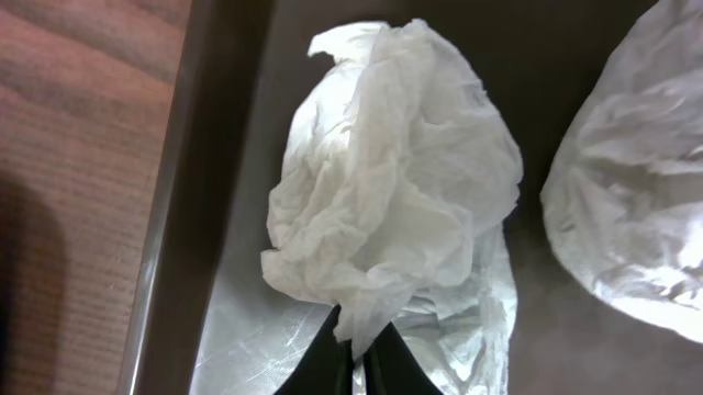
The spot at pixel x=566, y=117 appears at a camera distance of 10.5 centimetres.
The actual distance between the spot at pixel x=583, y=119 and the spot at pixel x=566, y=117 is close to 1.7 centimetres.
The distance from the spot at pixel x=502, y=305 to the spot at pixel x=588, y=99 is 6.0 centimetres.
The distance of the spot at pixel x=47, y=54 from the spot at pixel x=269, y=127 is about 6.2 centimetres.
